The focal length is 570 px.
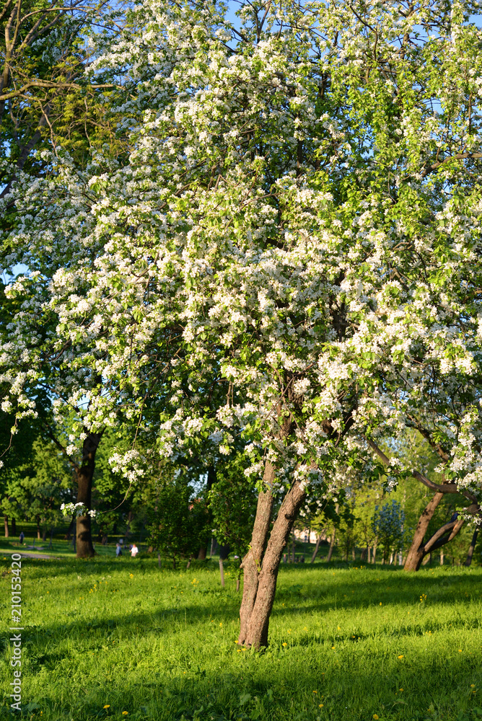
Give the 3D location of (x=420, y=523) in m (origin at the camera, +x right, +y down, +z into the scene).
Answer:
(7.52, 6.82, 23.92)

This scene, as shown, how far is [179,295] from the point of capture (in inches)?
359

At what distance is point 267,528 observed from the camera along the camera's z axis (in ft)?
35.6

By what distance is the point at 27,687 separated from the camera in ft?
25.4

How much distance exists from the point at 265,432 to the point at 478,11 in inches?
366

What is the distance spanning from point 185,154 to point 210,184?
87 cm

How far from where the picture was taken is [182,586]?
691 inches

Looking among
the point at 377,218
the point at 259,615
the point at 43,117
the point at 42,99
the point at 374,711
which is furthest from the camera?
the point at 43,117

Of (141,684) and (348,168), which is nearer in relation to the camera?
(141,684)

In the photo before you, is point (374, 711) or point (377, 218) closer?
point (374, 711)

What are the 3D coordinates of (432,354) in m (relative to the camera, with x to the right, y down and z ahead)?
(2.52, -0.08, 7.51)

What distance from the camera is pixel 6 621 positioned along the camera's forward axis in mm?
11406

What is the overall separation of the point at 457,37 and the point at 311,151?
3025 mm

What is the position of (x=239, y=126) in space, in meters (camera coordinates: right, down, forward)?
(-0.03, -4.25, 10.36)

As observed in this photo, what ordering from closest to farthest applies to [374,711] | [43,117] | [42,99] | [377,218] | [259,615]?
[374,711] < [377,218] < [259,615] < [42,99] < [43,117]

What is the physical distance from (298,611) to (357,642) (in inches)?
139

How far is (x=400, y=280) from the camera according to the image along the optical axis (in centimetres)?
881

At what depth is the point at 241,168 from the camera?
10.0 m

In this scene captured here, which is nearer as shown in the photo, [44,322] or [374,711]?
[374,711]

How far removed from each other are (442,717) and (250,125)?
9.46 metres

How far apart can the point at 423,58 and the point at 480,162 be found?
2383 mm

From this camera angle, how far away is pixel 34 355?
10.1 meters

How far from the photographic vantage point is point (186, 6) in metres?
11.1
